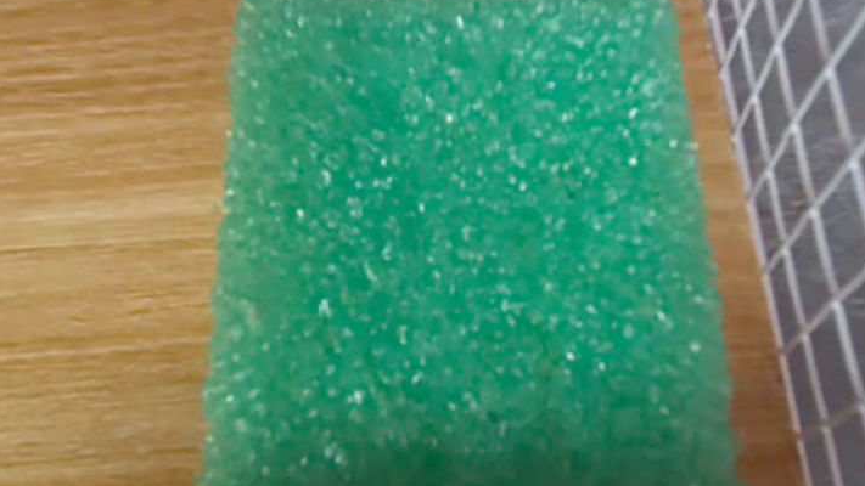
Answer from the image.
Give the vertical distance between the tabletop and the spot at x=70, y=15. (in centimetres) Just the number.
0.0
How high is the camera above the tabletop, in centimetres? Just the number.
12.2
